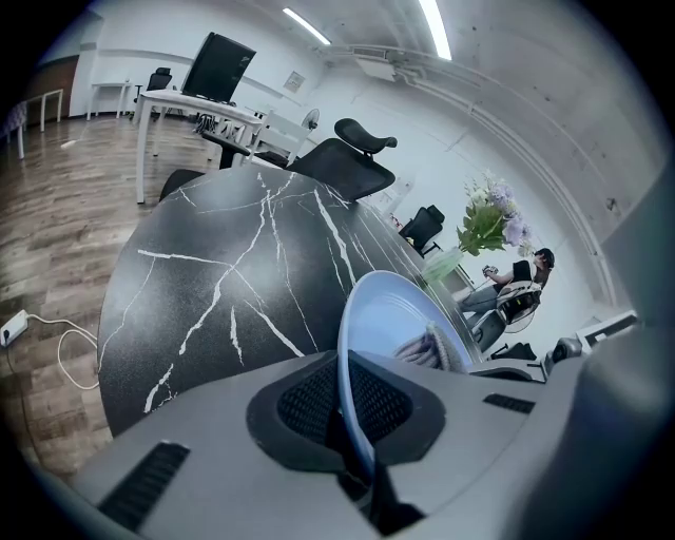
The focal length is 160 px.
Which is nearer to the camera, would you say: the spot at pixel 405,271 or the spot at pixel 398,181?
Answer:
the spot at pixel 405,271
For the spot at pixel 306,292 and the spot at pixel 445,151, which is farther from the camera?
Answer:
the spot at pixel 445,151
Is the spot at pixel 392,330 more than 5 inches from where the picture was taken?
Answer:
yes
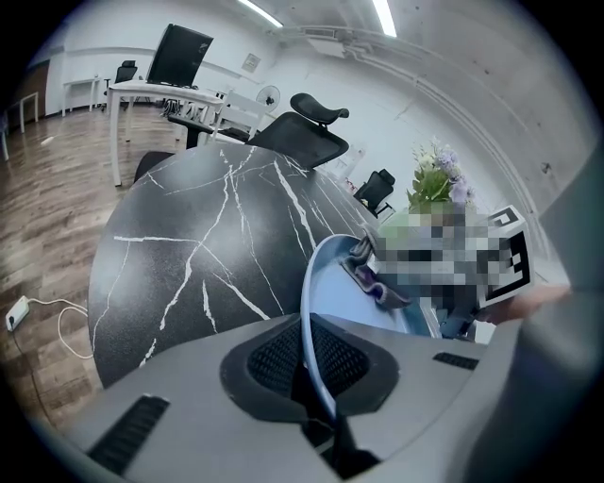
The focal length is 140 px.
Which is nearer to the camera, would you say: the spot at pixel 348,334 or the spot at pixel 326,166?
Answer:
the spot at pixel 348,334
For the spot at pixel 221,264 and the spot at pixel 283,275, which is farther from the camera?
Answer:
the spot at pixel 283,275
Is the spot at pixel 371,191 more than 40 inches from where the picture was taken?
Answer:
yes
